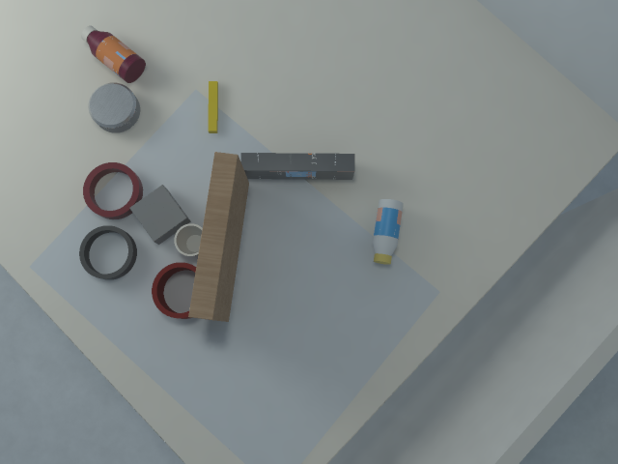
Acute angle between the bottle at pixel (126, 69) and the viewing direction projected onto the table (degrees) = 52 degrees
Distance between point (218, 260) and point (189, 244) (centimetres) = 19cm
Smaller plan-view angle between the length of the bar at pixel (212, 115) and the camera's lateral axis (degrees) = 89 degrees
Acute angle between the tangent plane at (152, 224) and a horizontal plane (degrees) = 0 degrees
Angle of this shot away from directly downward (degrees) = 10 degrees
